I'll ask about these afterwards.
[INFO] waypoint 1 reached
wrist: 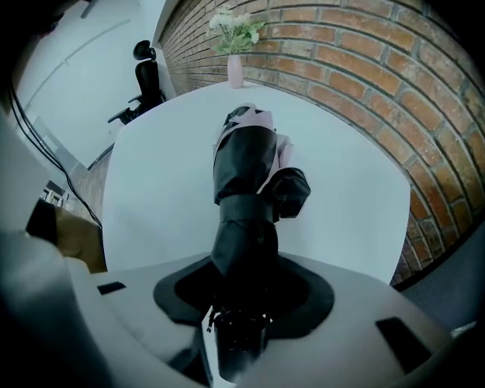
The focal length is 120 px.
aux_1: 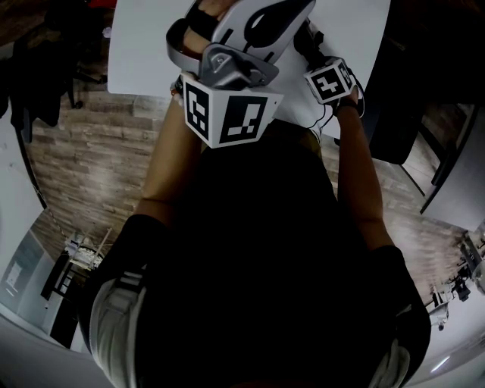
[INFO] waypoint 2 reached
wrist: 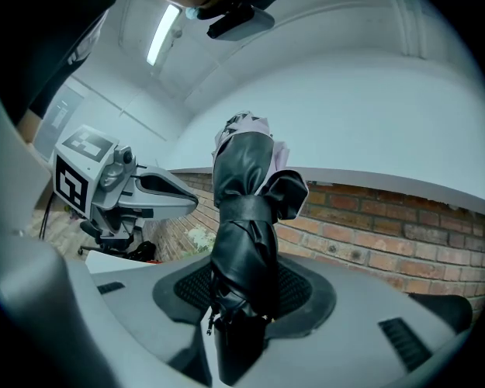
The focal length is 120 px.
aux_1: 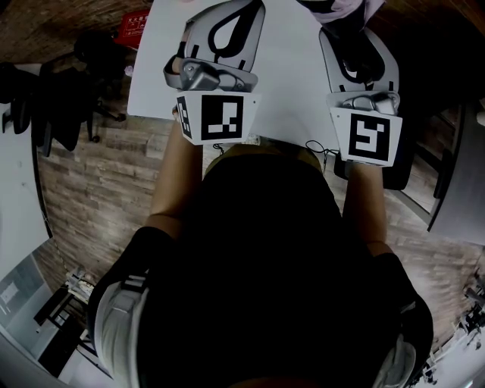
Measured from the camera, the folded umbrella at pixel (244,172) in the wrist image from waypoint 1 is ten centimetres away.
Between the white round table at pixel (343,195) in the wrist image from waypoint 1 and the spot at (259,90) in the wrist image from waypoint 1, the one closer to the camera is the white round table at pixel (343,195) in the wrist image from waypoint 1.
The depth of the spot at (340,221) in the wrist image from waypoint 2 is thirty-three centimetres.
